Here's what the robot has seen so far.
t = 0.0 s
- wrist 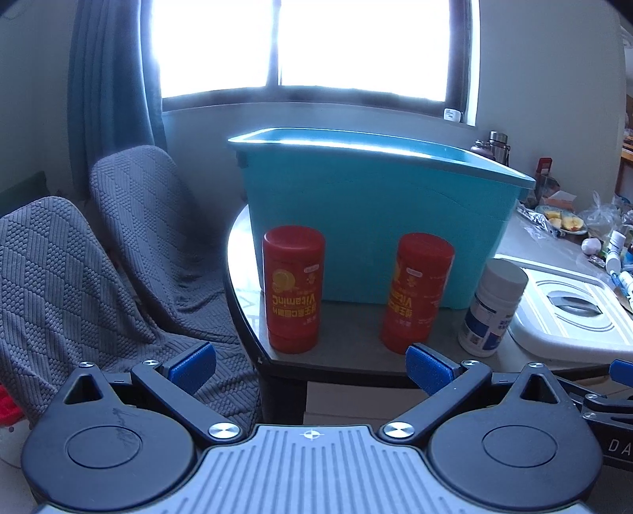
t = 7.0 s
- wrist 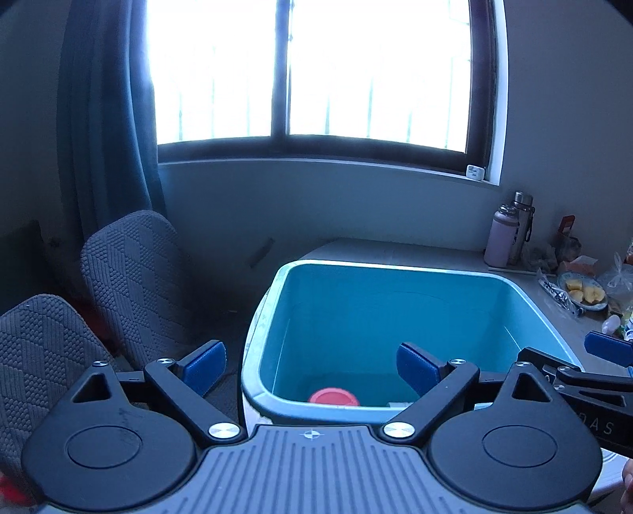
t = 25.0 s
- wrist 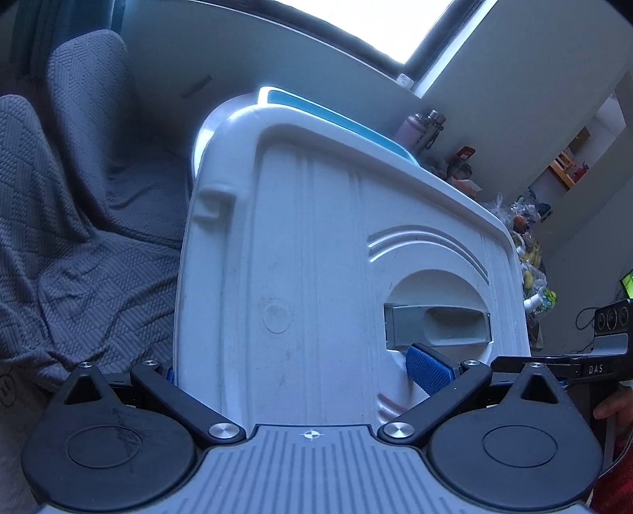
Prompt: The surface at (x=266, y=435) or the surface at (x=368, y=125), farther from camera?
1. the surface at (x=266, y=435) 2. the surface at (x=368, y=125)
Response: 2

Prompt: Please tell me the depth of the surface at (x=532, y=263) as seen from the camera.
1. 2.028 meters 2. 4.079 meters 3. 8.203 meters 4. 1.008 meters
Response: 4

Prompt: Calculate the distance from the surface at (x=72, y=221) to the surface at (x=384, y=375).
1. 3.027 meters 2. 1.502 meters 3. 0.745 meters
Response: 3

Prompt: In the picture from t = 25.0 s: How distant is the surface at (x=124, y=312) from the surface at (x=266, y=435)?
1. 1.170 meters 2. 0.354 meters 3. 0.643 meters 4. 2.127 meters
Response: 3

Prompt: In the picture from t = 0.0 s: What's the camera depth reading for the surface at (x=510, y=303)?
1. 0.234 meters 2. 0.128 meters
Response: 1

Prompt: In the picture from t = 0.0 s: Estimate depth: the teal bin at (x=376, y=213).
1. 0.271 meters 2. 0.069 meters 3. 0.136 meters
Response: 1

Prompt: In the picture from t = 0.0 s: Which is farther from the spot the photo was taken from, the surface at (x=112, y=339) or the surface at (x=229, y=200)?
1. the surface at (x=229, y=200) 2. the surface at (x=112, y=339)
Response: 1

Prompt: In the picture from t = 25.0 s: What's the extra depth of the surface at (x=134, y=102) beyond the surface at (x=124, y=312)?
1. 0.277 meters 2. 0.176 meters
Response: 2

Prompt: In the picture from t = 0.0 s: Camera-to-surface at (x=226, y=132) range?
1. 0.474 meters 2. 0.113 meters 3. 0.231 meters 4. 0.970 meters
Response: 4

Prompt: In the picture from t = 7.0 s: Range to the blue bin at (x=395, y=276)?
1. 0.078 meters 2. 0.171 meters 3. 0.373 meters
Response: 3

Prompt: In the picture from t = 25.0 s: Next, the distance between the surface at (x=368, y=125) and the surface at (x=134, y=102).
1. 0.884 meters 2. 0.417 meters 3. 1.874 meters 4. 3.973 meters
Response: 1

